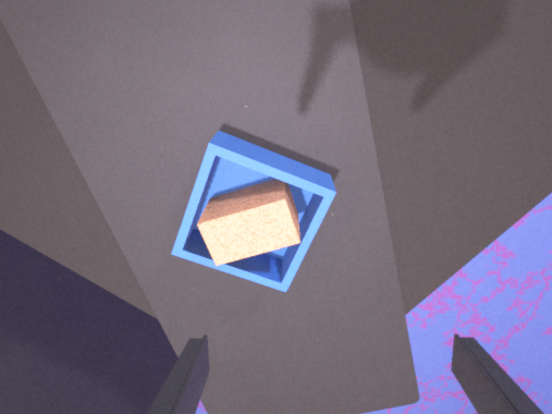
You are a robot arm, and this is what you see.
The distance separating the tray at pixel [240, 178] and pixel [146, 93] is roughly 10cm.
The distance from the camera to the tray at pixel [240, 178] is 31cm.
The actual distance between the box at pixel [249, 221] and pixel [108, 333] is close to 60cm.
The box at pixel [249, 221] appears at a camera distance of 27cm.
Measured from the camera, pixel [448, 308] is 137cm away.
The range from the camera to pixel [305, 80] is 27cm.
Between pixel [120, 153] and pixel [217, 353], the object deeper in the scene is pixel [217, 353].
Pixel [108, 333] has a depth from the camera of 72cm.
